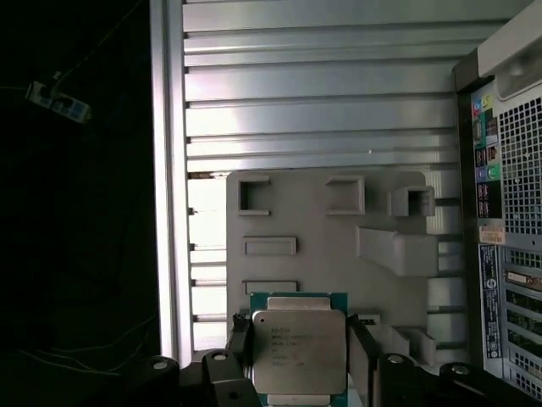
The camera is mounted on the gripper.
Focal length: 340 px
(1) distance camera the cpu at (300, 349)
(A) 1.8 in
(B) 10.9 in
(C) 5.9 in
(D) 3.2 in
Solution: C
(2) In three-dimensional space, how far apart are the cpu at (300, 349) and point (109, 99)?
(A) 50.5 in
(B) 24.9 in
Solution: A
(3) does point (232, 276) exceed 7 in in distance from the camera
(A) Yes
(B) No
Solution: A
(4) Estimate depth: the grey fixture at (327, 237).
(A) 14.4 in
(B) 21.6 in
(C) 9.6 in
Solution: A
(5) Tell me the distance between the camera and point (402, 322).
(A) 14.4 in
(B) 41.5 in
(C) 24.4 in
Solution: A
